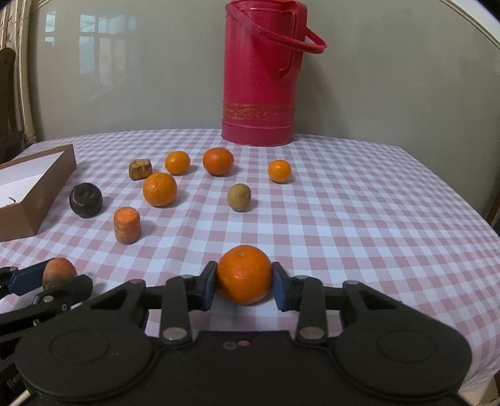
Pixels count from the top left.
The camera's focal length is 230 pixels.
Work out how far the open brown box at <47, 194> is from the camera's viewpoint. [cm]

22.5 cm

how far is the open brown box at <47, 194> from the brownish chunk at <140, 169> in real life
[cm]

14.1 cm

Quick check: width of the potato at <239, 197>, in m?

0.025 m

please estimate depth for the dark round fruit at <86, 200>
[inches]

8.5 in

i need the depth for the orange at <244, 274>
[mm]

121 mm

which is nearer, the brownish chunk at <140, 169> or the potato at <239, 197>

the potato

